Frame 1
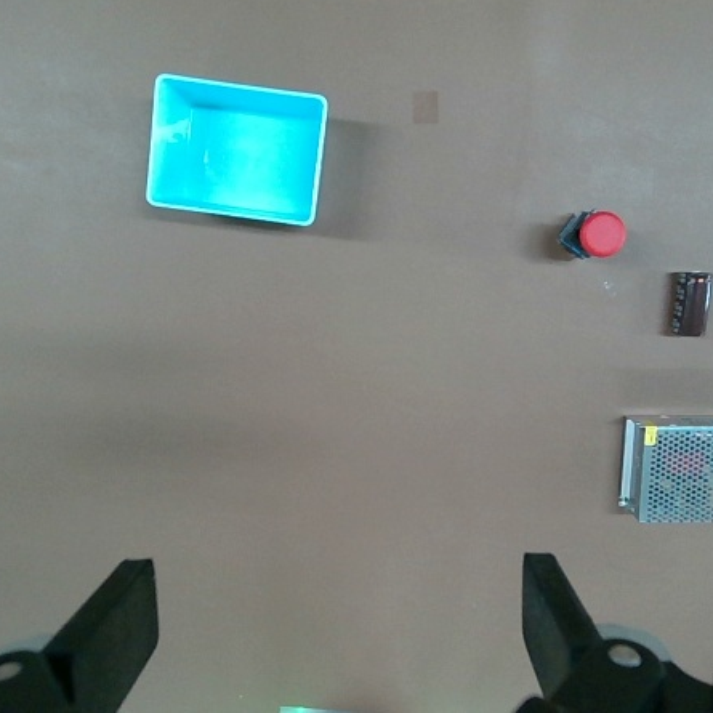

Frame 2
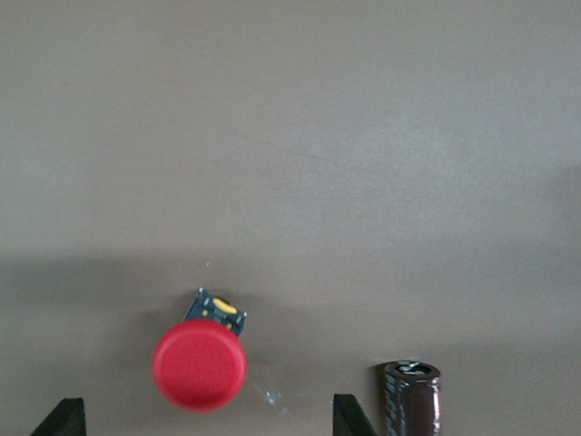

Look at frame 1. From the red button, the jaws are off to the left as seen in the photo.
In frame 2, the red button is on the left.
